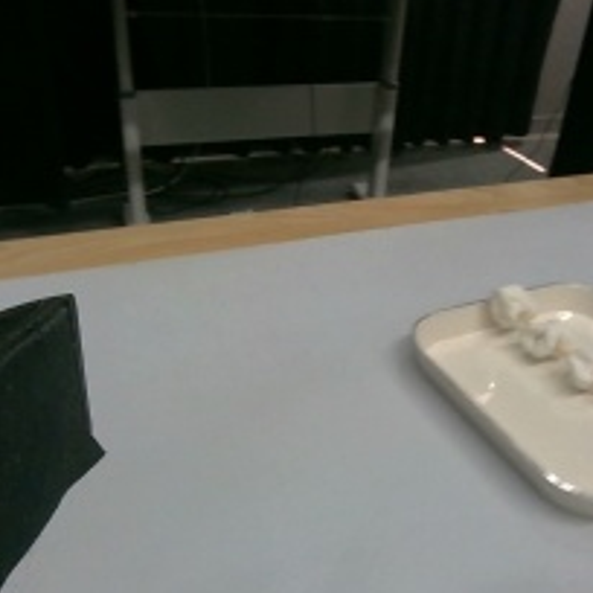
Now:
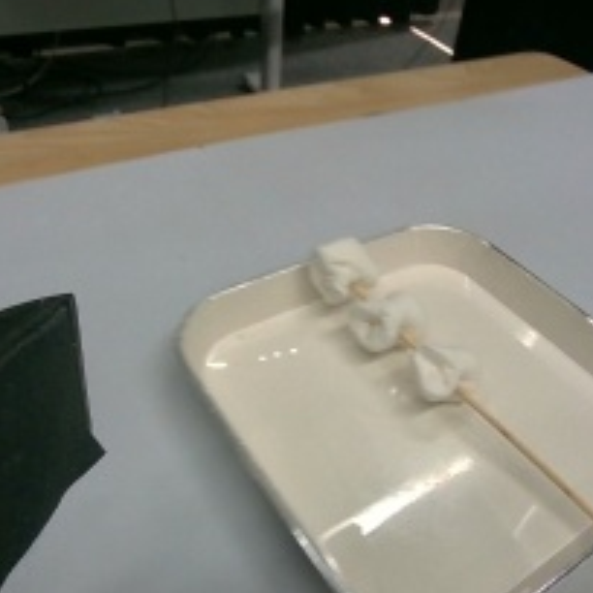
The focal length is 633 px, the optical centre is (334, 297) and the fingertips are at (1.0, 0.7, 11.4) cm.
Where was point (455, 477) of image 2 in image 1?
out of view
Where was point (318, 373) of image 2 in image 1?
[498, 370]
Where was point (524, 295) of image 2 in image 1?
out of view
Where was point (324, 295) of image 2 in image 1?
[499, 322]
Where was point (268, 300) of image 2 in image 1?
[462, 323]
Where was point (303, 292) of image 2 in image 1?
[484, 320]
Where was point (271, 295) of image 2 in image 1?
[463, 320]
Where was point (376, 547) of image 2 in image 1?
[554, 460]
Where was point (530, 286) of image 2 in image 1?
out of view
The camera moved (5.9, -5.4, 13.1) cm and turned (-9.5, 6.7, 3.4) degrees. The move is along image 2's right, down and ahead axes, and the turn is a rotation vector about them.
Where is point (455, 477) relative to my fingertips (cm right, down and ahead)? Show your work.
In image 1: out of view, so can't triangulate
Estimated depth ≈ 21.3 cm
Right of the camera = (x − centre x) × depth / focal length = (455 − 334) × 21.3 / 633 = 4.1 cm
Down from the camera = (y − centre y) × depth / focal length = (477 − 297) × 21.3 / 633 = 6.1 cm
From the fingertips = (right, down, depth) − fingertips = (4.1, 6.1, 21.3) − (1.0, 0.7, 11.4) = (3.1, 5.4, 9.9) cm
Would the fingertips close on that exact spot? no
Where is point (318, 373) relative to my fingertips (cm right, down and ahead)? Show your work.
In image 1: (498, 370)
Lens distortion: small
Without the rotation = (498, 370) rotated by (9.5, -6.7, -3.4) degrees = (421, 257)
Shift in y = 257 − 373 = -116 px
Pixels from centre = 257 − 297 = -40 px
Depth = (focal length × move down − pixels from centre × move ahead) / shift = (633 × (-5.4) − (-40) × 13.1) / (-116) = (-3418.2 − (-524)) / (-116) = -2894.2 / (-116) = 24.9 cm
Right of the camera = (x − centre x) × depth / focal length = (318 − 334) × 24.9 / 633 = -0.6 cm
Down from the camera = (y − centre y) × depth / focal length = (373 − 297) × 24.9 / 633 = 3.0 cm
From the fingertips = (right, down, depth) − fingertips = (-0.6, 3.0, 24.9) − (1.0, 0.7, 11.4) = (-1.6, 2.3, 13.5) cm
Would the fingertips close on that exact spot? no
